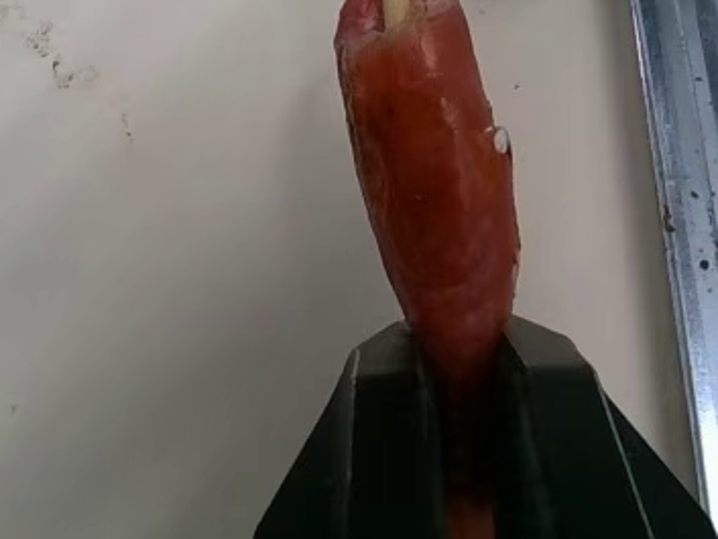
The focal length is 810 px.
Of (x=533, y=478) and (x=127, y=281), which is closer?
(x=533, y=478)

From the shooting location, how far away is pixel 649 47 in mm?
131

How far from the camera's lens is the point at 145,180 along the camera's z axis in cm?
13.8

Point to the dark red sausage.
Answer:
(434,177)

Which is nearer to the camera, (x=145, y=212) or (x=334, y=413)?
(x=334, y=413)

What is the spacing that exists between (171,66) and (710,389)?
105 millimetres

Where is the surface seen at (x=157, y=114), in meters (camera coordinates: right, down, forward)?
(-0.034, -0.027, 0.141)

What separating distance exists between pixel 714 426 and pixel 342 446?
0.247 feet

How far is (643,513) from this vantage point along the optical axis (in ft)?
0.20

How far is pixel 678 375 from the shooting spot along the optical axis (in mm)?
126

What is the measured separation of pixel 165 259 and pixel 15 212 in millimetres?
26

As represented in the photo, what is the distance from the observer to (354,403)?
74mm

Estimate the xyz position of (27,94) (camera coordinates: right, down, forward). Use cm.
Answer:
(-5.6, -3.0, 14.0)

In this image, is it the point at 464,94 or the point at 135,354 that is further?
the point at 135,354

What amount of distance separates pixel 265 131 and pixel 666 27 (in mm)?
70

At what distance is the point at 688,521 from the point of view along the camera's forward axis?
2.46 inches

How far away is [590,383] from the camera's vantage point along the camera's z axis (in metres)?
0.07

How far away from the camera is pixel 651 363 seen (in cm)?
12.7
